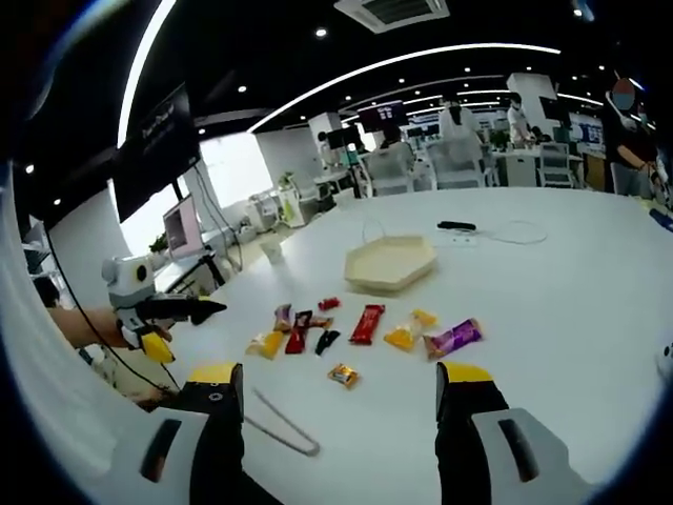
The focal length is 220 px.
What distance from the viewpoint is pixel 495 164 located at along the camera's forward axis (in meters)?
1.98

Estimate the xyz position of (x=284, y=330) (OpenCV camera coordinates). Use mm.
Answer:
(-101, 126, 385)

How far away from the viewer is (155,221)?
3.15 metres

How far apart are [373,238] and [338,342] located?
0.40 meters

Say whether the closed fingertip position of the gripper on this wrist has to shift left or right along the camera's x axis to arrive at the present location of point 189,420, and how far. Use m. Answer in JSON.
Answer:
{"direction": "left", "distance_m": 0.059}

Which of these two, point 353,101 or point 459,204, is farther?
point 353,101

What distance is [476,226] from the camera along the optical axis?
0.54 m

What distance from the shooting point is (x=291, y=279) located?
1.916ft

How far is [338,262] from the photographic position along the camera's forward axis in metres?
0.59

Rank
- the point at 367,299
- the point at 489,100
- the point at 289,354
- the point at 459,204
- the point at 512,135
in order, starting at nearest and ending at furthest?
the point at 289,354
the point at 367,299
the point at 459,204
the point at 512,135
the point at 489,100

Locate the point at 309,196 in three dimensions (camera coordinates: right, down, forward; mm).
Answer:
(-533, -1148, 3782)

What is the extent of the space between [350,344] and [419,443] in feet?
0.61

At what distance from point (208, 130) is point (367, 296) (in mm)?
5344

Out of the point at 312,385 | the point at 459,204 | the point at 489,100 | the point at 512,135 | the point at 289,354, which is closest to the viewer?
the point at 312,385

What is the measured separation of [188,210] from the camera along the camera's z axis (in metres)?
0.72

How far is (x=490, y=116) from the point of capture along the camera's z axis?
3.75 meters

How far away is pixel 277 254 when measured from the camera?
2.385 feet

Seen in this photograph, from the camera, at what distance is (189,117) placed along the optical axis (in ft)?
1.61

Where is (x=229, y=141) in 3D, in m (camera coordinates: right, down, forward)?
(-2.660, -2.898, 4.337)

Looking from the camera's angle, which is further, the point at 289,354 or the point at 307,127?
the point at 307,127

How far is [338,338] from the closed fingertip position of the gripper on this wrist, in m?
0.23

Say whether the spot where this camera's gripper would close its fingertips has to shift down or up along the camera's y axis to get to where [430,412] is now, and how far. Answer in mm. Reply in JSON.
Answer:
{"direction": "down", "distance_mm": 112}

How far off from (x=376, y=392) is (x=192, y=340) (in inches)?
18.09

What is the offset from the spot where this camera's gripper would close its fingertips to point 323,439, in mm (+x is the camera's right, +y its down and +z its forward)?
(-30, 148, 68)

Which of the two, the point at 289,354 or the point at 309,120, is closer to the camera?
the point at 289,354

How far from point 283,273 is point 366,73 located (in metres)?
5.01

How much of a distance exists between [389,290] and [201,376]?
376 millimetres
